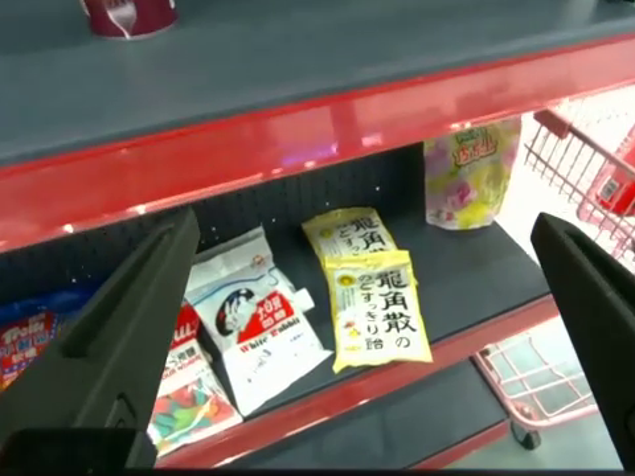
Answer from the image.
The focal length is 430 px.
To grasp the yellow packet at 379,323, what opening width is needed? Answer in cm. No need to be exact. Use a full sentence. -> In reality, the yellow packet at 379,323 is 12 centimeters wide.
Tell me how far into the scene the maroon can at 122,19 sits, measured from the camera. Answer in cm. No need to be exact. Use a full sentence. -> In camera coordinates, the maroon can at 122,19 has a depth of 31 centimeters.
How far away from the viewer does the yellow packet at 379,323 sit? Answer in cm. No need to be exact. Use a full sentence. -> The estimated depth of the yellow packet at 379,323 from the camera is 60 centimeters.
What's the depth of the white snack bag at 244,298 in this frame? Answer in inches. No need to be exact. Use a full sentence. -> Measured from the camera, the white snack bag at 244,298 is 23 inches away.
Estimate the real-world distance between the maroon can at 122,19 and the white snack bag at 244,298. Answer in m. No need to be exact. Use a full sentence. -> The maroon can at 122,19 and the white snack bag at 244,298 sit about 0.37 meters from each other.
